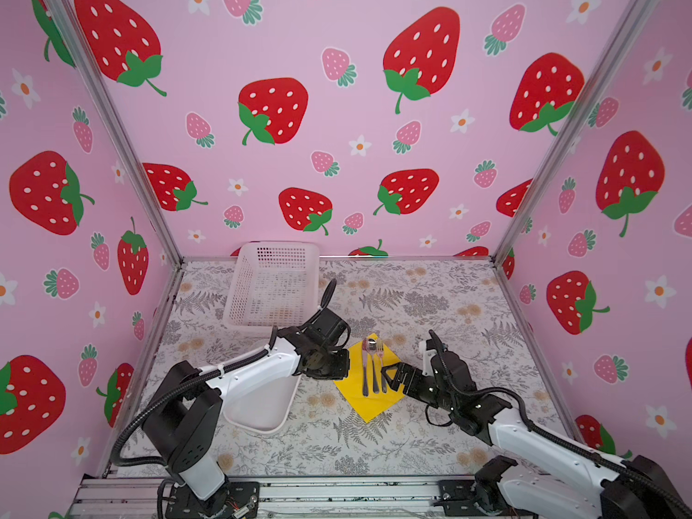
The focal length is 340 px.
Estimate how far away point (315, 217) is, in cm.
115.3
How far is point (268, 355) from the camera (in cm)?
56.4
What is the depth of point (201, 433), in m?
0.458
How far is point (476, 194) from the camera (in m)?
1.083
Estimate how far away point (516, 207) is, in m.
1.125
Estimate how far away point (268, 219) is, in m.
1.162
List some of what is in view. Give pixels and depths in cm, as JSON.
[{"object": "white perforated plastic basket", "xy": [272, 282], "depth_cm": 117.0}, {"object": "aluminium base rail frame", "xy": [371, 511], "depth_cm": 74.3}]
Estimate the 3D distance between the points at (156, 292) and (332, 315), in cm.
78.8
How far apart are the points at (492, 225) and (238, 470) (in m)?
1.093
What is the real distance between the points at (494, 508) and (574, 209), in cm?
78.3
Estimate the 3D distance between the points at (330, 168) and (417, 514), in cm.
92.2
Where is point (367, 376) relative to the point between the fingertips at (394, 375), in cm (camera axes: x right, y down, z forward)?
-5.8, 2.4, 8.7
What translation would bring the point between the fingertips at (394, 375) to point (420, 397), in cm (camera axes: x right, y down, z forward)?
3.6, 2.2, -10.7
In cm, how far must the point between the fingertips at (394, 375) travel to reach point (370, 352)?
13.3
